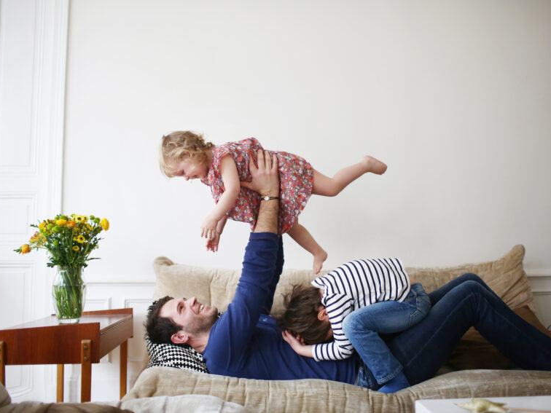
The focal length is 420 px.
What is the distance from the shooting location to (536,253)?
2.48 m

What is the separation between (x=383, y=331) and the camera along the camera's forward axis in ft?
4.66

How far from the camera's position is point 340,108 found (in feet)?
8.31

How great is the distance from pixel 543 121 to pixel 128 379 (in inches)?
116

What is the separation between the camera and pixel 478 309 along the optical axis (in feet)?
4.76

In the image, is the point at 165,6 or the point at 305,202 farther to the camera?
the point at 165,6

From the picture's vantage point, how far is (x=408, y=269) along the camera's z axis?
214 centimetres

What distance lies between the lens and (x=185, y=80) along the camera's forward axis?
2525 millimetres

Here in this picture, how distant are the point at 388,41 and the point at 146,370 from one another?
2280 mm

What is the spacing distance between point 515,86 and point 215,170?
2.07m

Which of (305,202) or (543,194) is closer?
(305,202)

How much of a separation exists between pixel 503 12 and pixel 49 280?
10.5ft

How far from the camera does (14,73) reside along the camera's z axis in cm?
250

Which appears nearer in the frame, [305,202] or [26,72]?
[305,202]

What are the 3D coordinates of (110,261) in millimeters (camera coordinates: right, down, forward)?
(-951, 315, 2428)

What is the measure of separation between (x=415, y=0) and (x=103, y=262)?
2484 mm

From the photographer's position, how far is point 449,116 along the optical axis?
8.34 ft

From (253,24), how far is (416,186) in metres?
1.41

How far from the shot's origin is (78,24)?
2.52 m

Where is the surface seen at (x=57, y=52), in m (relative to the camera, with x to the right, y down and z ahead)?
(-1.29, -0.91, 2.50)

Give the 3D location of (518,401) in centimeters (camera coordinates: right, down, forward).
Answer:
(55, 44, 93)
